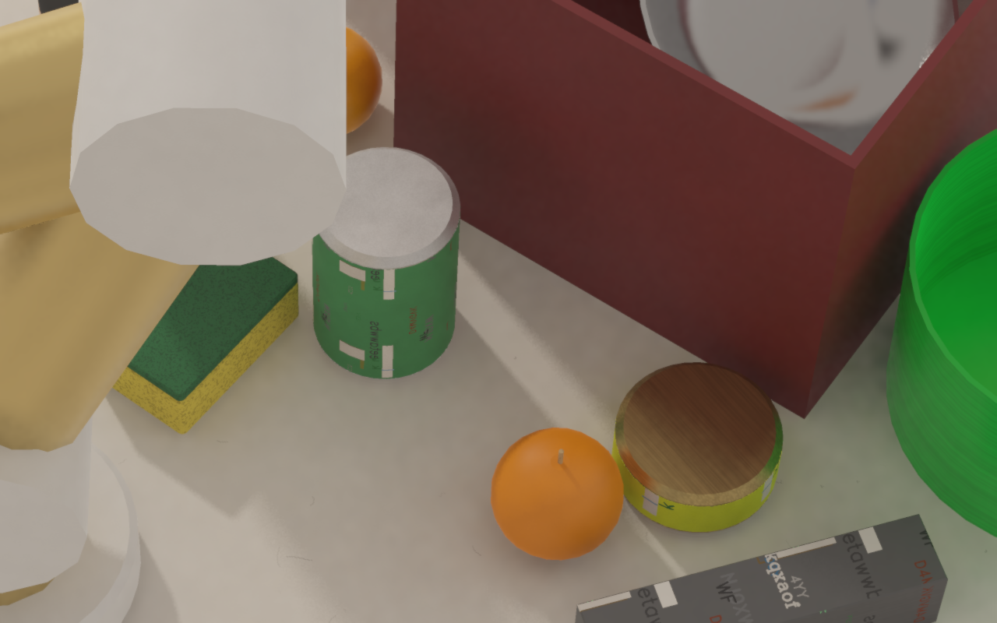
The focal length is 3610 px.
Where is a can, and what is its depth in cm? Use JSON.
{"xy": [697, 447], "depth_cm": 180.7}
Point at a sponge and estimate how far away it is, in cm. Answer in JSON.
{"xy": [209, 339], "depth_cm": 182.8}
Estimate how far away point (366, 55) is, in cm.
191.8
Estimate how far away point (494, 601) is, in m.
1.794
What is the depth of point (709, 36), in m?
1.874
